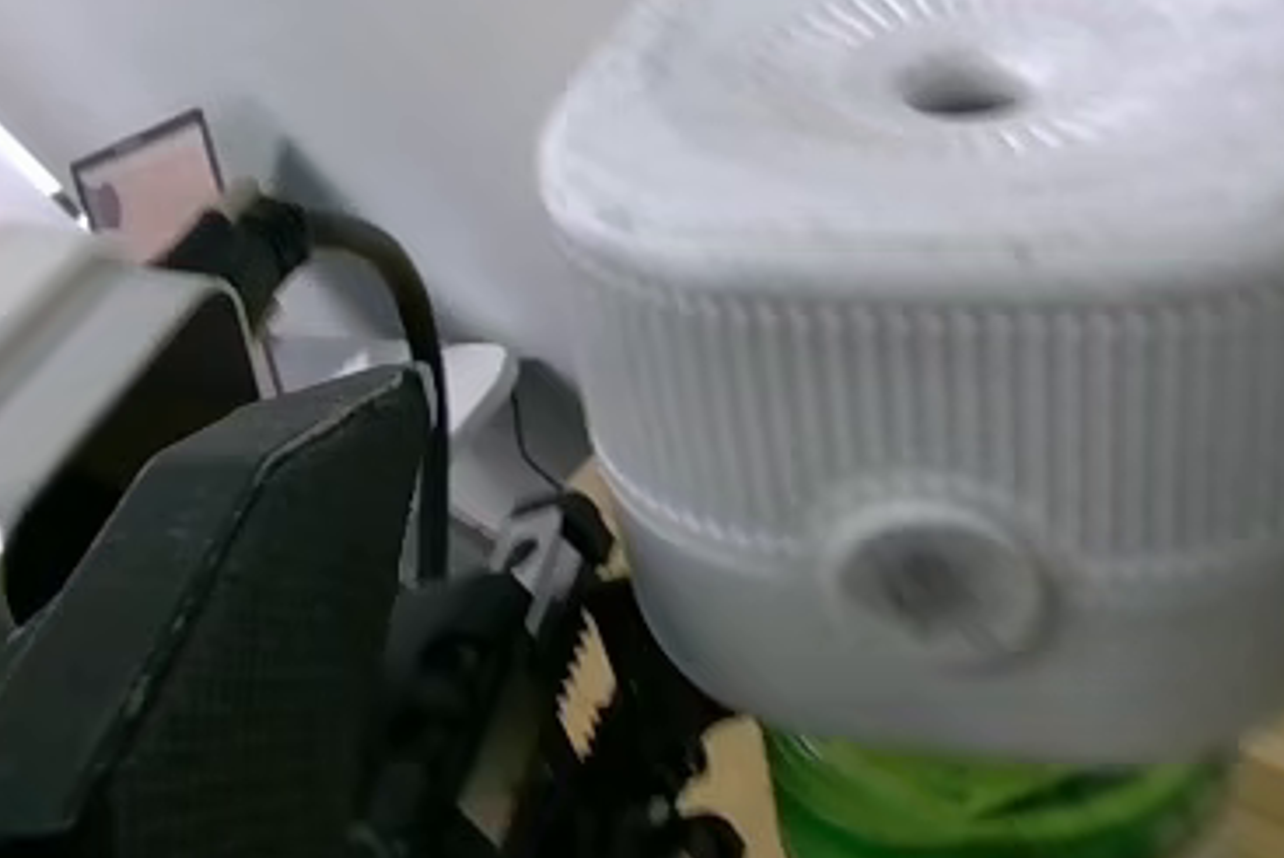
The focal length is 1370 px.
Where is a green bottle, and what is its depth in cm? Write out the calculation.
Location: (897, 838)
Edge pixels: (780, 829), (1206, 853)
Size in pixels = √((1206 - 780)² + (853 - 829)²) = 427 px
True size ≈ 3.7 cm
Distance = focal length · true size / size in pixels = 1370 · 3.7 / 427 = 11.9 cm
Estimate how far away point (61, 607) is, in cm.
6.7
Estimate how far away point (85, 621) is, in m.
0.07
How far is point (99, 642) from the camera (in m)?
0.06
